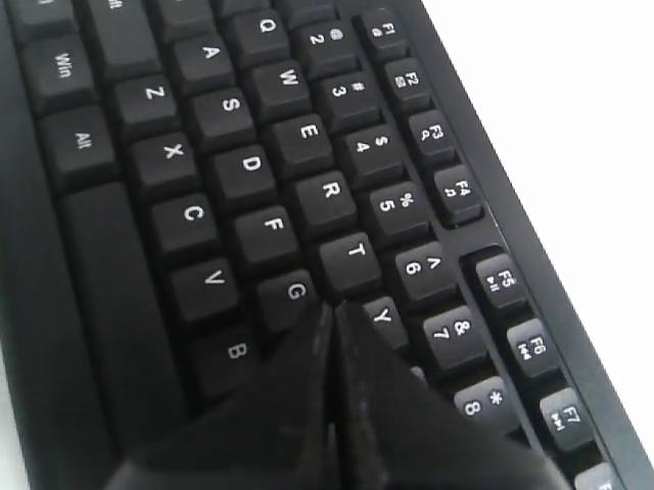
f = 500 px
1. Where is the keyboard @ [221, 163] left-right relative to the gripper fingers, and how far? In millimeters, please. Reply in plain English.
Roughly 30 millimeters to the left.
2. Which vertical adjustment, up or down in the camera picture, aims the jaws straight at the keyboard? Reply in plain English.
In the picture, up.
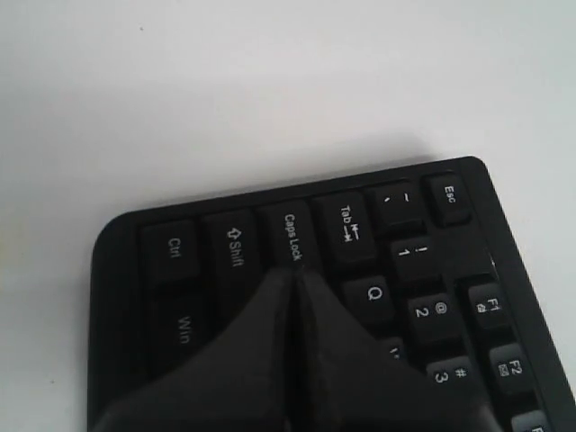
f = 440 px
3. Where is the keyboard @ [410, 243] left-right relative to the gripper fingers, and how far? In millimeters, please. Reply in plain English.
Roughly 40 millimeters to the right.
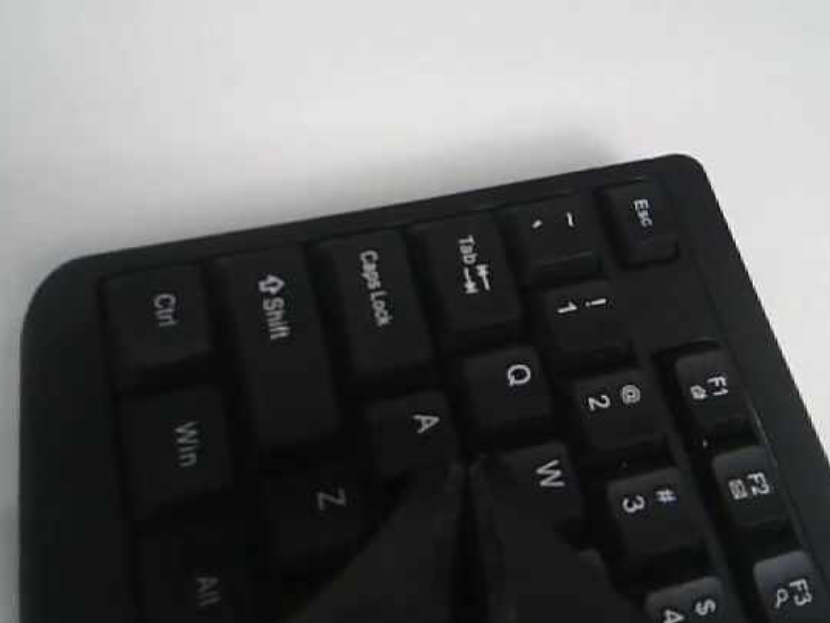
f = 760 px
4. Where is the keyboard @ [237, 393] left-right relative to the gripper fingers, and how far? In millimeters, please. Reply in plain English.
Roughly 40 millimeters to the left.
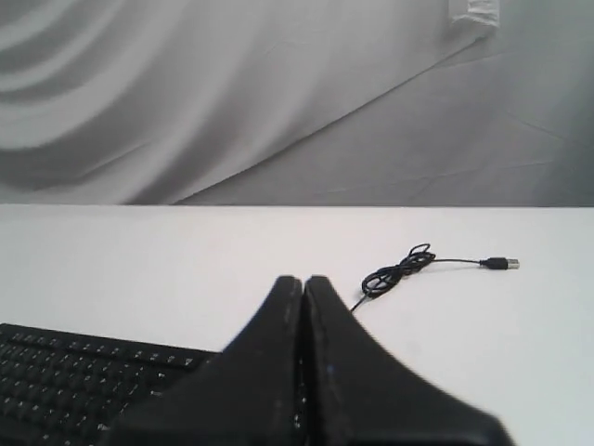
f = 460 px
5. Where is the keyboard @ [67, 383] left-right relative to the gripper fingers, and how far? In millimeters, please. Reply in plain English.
Roughly 210 millimeters to the left.
